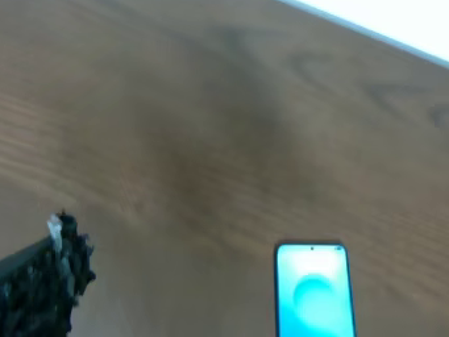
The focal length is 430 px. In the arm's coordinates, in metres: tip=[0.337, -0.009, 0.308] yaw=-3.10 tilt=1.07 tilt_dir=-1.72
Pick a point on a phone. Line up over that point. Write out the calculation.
Phone: pixel (315, 308)
Spot straight below the gripper: below the picture
Error right in the picture ≈ 0.131 m
Error up in the picture ≈ 0.041 m
Picture right, in the arm's axes = (cos(yaw), sin(yaw)) = (cos(-3.10), sin(-3.10)) = (-0.999, -0.042)
Picture up, in the arm's axes = (-sin(yaw), cos(yaw)) = (0.042, -0.999)
Move = error right × picture right + error up × picture up = 0.131 × (-0.999, -0.042) + 0.041 × (0.042, -0.999) = (-0.129, -0.046) m
Goal = tip + move = (0.337, -0.009) + (-0.129, -0.046) = (0.208, -0.055) m
Distance to move = √((-0.129)² + (-0.046)²) = 0.137 m
Lined up before the move (within 0.02 m)? 0.137 ≥ 0.02, so no
